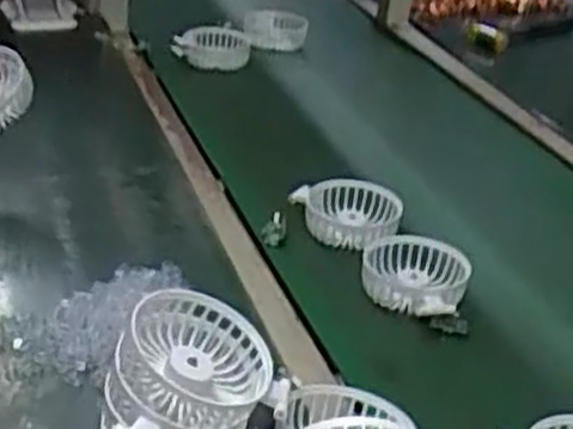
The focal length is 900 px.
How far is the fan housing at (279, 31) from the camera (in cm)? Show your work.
Opposite edges: (242, 28), (307, 33)
True size ≈ 9.4 cm
Apparent size = √((307 − 242)² + (33 − 28)²) = 65 px
Distance from the camera = focal length × true size ÷ apparent size = 900 × 9.4 ÷ 65 = 130.2 cm
